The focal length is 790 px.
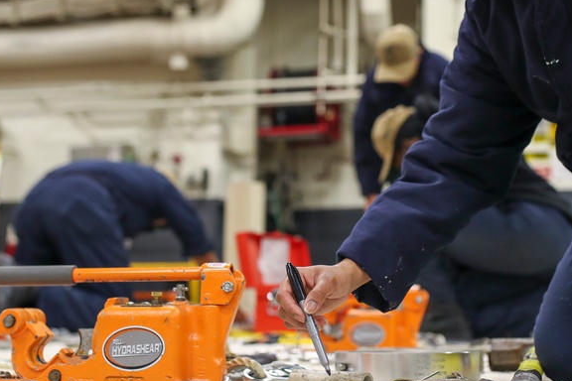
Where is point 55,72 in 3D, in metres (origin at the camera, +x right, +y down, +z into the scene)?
(-1.83, -0.94, 6.41)

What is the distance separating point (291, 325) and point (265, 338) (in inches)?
62.8

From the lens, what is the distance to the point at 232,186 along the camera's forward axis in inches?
216

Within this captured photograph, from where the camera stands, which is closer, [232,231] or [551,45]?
[551,45]

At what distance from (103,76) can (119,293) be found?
368cm

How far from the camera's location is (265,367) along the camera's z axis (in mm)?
1588

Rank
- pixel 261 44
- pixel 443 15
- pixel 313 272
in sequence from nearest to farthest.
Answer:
pixel 313 272
pixel 443 15
pixel 261 44

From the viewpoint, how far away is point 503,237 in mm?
2204

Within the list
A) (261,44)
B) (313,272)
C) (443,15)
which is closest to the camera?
(313,272)

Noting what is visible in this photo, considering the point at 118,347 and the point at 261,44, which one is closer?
the point at 118,347

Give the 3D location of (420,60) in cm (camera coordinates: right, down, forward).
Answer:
(56, -54, 322)

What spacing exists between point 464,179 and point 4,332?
78 cm

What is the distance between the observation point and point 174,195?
3.16m

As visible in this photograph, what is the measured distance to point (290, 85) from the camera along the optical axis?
569 cm

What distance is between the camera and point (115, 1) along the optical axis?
19.8ft

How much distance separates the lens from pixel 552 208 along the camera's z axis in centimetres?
225

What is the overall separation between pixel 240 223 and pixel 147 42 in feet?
4.77

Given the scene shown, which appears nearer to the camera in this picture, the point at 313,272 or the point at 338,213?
the point at 313,272

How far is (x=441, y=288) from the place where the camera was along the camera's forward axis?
267 centimetres

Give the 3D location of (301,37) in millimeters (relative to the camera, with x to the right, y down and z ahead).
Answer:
(128, -1272, 6508)

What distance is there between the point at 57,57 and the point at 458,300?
4260 mm

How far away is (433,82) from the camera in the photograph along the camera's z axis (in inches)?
124

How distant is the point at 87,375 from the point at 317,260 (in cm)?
493
